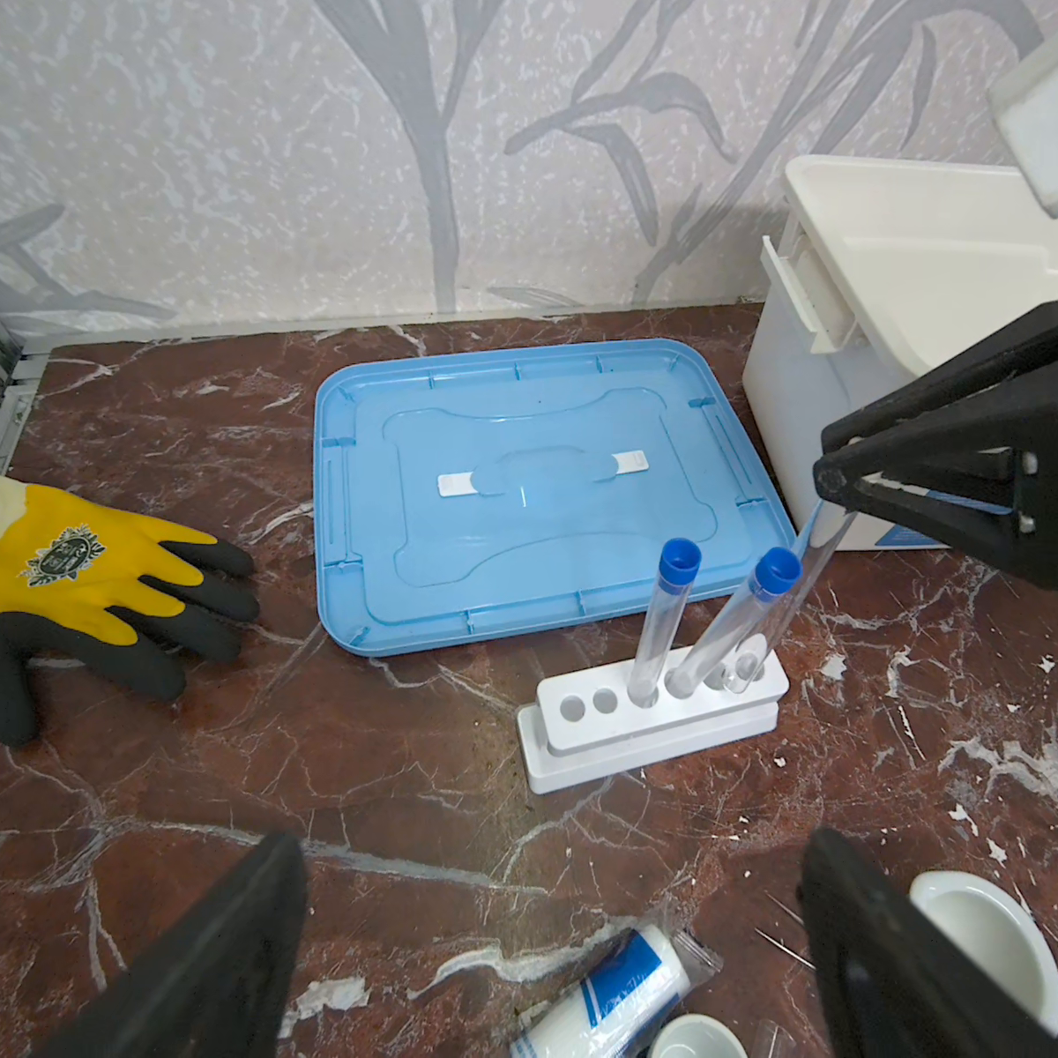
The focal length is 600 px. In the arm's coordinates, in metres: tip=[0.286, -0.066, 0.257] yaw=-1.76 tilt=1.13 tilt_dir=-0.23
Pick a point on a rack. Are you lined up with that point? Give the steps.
Rack: at (654, 733)
Where the gripper would land if it went straight down: (499, 973)
Offset right in the picture ≈ 0.078 m
Offset up in the picture ≈ 0.097 m
Picture right, in the arm's axes = (cos(yaw), sin(yaw)) = (cos(-1.76), sin(-1.76)) = (-0.188, -0.982)
Picture up, in the arm's axes = (-sin(yaw), cos(yaw)) = (0.982, -0.188)
Move = offset right × picture right + offset up × picture up = 0.078 × (-0.188, -0.982) + 0.097 × (0.982, -0.188) = (0.081, -0.095) m
Target = tip + move = (0.286, -0.066) + (0.081, -0.095) = (0.367, -0.161) m
Length of the move = √(0.081² + (-0.095)²) = 0.125 m
Lined up (within 0.02 m)? 0.125 ≥ 0.02, so no
